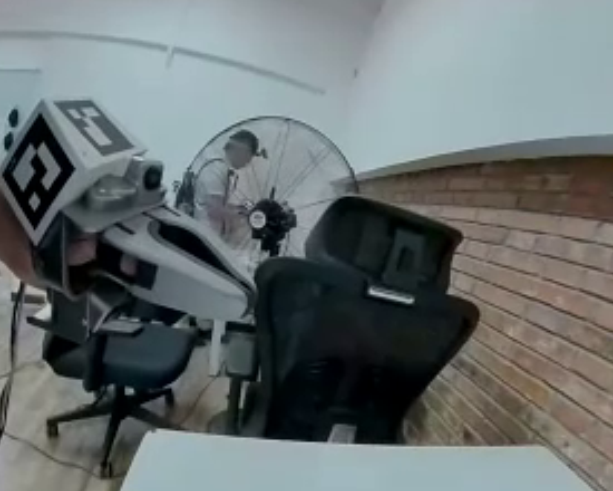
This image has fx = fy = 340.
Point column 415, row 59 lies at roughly 6ft from the camera.
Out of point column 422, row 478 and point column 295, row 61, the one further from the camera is point column 295, row 61.
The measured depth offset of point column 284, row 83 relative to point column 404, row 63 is 3ft.
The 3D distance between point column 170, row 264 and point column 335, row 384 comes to 2ft.
